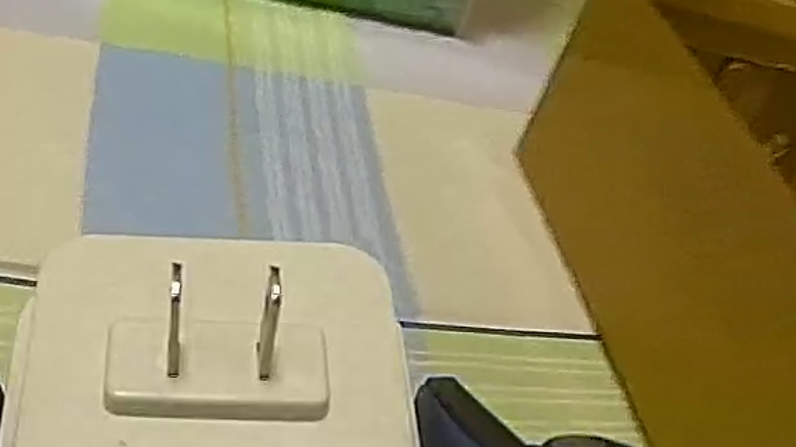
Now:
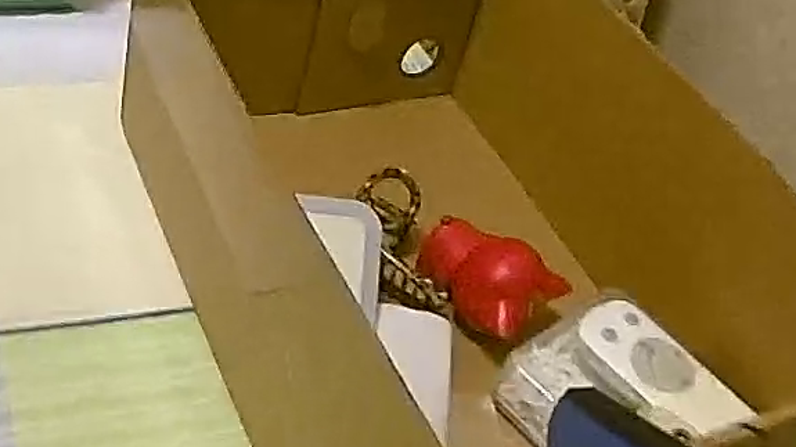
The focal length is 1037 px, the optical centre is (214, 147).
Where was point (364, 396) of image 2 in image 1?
out of view
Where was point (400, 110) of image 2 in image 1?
hidden
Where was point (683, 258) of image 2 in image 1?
out of view
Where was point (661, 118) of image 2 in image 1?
out of view
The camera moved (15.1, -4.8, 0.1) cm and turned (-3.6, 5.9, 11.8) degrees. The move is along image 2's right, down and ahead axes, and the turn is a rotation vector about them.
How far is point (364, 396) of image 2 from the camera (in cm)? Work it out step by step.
In image 1: out of view, so can't triangulate
Depth by eye: about 30.0 cm
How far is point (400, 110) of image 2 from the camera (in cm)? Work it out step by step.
In image 1: hidden, so can't triangulate
Depth by eye: about 60.7 cm
